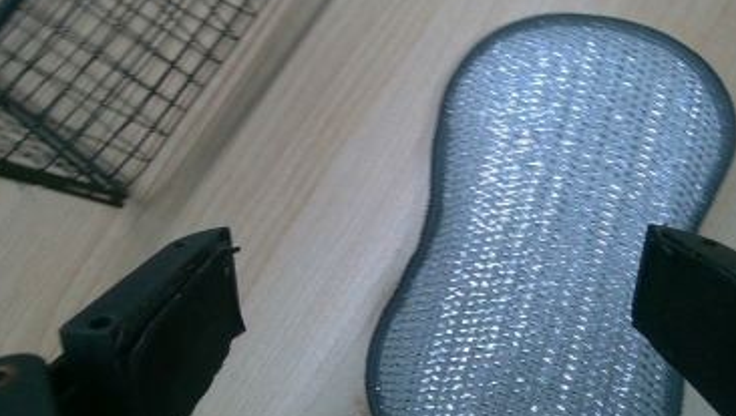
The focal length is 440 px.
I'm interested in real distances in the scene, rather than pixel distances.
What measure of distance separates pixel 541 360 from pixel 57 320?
20.2cm

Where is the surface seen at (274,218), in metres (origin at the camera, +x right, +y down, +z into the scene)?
(-0.038, 0.004, 0.180)

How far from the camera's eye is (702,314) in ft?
0.229

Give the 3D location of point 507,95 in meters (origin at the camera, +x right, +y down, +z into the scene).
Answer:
(0.051, -0.041, 0.157)

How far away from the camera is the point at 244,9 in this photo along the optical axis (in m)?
0.203

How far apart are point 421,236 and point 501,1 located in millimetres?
102

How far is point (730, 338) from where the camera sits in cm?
6.5

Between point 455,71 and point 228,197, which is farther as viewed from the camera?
point 228,197

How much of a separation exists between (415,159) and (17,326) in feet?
0.630

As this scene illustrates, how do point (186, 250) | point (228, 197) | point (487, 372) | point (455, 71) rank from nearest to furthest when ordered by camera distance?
point (186, 250) < point (487, 372) < point (455, 71) < point (228, 197)

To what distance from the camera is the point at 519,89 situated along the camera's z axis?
0.157m

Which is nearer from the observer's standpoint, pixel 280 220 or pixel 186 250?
pixel 186 250

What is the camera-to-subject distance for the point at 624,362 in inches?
5.25

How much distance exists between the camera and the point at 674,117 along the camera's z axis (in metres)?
0.143

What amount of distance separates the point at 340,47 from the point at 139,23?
102 millimetres

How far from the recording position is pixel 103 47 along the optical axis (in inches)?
8.38

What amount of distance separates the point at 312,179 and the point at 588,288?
0.360 feet

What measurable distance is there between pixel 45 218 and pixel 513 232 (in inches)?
8.20

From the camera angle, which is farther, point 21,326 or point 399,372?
point 21,326

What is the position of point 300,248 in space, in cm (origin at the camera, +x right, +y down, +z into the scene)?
(-2.7, 1.6, 17.5)

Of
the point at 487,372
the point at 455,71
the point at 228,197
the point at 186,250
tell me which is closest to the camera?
the point at 186,250

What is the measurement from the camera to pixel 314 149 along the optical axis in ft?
0.597

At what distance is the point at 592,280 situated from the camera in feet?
0.457
